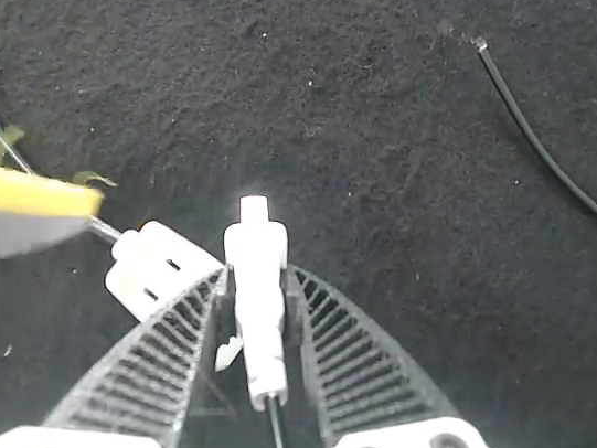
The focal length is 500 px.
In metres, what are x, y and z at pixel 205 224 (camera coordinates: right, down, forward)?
(-0.034, 0.000, 0.184)

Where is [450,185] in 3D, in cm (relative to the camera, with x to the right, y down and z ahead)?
(5.4, -1.3, 17.8)

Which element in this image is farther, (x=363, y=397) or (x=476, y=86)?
(x=476, y=86)

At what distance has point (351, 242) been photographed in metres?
0.18

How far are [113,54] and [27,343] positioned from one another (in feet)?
0.38

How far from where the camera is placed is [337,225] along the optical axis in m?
0.18

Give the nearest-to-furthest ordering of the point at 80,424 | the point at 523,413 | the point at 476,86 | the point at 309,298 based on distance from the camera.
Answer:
the point at 80,424 < the point at 309,298 < the point at 523,413 < the point at 476,86

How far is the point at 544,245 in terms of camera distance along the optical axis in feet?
0.56

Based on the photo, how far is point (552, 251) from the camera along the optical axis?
6.70 inches

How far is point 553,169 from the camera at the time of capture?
0.17 m

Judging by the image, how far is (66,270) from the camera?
0.611 feet

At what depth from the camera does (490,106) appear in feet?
0.60

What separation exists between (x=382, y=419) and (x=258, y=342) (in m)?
0.04

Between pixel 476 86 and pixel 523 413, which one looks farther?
pixel 476 86

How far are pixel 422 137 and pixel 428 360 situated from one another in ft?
0.26

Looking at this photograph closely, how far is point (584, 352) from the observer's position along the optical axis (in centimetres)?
16.3

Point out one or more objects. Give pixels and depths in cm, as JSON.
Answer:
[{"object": "white two-prong plug", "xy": [253, 236], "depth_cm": 13.0}, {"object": "outlet socket", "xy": [157, 266], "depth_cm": 16.7}]

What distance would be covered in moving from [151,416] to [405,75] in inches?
5.94
